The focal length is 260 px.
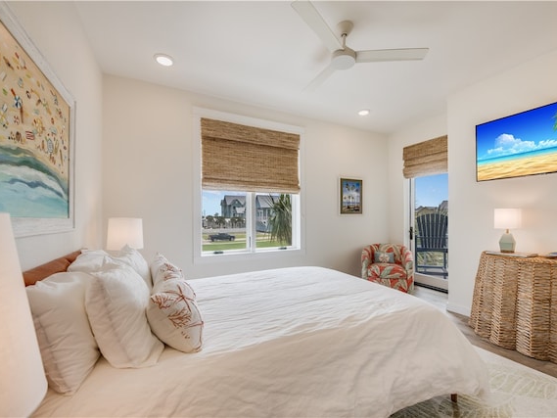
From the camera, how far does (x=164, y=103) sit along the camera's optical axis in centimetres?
318

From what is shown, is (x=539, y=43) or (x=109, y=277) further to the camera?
(x=539, y=43)

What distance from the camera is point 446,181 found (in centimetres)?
414

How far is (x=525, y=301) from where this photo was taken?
2.29 metres

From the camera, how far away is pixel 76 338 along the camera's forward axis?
1.00 m

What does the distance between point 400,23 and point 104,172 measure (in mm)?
3188

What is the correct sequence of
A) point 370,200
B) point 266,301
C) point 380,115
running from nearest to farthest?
point 266,301
point 380,115
point 370,200

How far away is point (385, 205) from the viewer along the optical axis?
4.82 meters

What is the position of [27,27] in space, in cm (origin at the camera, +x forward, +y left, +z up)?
(134, 122, 88)

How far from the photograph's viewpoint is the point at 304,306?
1.69 metres

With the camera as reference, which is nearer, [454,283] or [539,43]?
[539,43]

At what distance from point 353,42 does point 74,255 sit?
109 inches

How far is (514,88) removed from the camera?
2671 millimetres

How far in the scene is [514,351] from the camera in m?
2.32

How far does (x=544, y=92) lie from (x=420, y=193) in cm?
224

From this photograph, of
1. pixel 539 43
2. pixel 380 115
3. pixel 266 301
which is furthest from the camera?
pixel 380 115

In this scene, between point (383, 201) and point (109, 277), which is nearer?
point (109, 277)

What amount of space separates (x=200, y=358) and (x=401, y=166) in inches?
177

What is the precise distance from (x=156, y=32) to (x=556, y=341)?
170 inches

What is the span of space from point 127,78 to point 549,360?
4967 millimetres

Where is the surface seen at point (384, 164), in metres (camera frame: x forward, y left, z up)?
(4.83, -2.01, 0.83)

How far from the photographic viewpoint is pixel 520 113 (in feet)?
8.48

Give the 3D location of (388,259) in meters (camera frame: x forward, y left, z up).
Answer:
(4.09, -1.77, -0.81)
